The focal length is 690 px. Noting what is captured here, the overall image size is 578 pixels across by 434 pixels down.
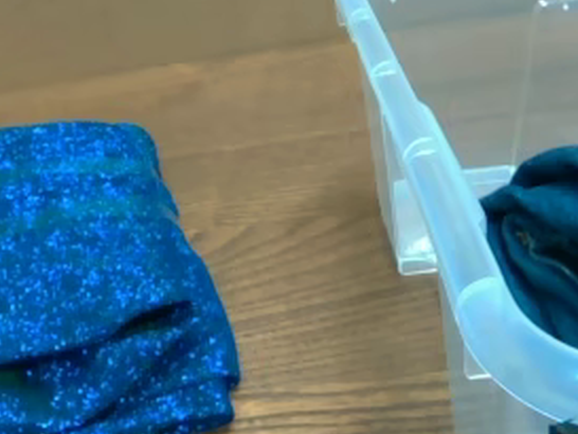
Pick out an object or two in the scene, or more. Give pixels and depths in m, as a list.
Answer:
- container wall (413, 145): 0.188 m

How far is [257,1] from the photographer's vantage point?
0.571 m

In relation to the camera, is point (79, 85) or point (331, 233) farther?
point (79, 85)

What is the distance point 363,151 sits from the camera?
1.441ft

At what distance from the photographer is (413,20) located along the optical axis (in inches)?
13.62

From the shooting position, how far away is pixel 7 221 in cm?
31.7

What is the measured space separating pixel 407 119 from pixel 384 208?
0.553 ft

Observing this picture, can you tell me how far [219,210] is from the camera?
1.325 ft

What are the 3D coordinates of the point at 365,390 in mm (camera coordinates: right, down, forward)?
(30, 71, 289)

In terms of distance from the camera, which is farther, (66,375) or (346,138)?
(346,138)

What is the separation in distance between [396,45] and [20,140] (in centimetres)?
21.3

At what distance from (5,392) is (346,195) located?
0.220 m

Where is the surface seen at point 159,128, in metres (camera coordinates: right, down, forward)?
(-0.096, -0.065, 0.499)

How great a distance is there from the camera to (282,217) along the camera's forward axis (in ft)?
1.284

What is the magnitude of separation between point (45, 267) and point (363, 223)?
0.566 ft

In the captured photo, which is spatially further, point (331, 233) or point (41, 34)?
point (41, 34)

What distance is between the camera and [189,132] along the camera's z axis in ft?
1.598

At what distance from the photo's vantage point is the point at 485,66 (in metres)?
0.363
